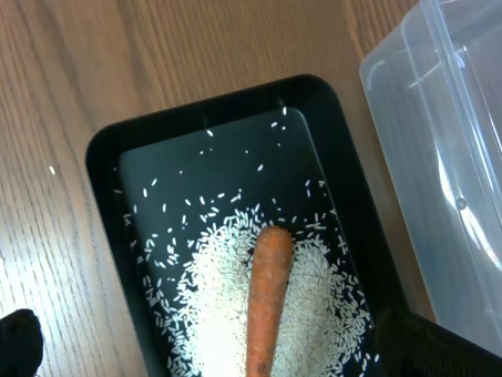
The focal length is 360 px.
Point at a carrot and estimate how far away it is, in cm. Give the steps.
Location: (274, 244)
Opposite edges: (248, 310), (280, 315)
Span in pixels = √((280 - 248)² + (315 - 310)²) = 32 px
Actual span ≈ 2.3 cm
Distance = focal length · actual span / span in pixels = 360 · 2.3 / 32 = 25.9 cm
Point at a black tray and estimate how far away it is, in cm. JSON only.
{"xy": [157, 144], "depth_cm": 28.1}
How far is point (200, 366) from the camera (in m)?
0.270
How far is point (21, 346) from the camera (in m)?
0.086
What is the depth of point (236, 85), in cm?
29.5
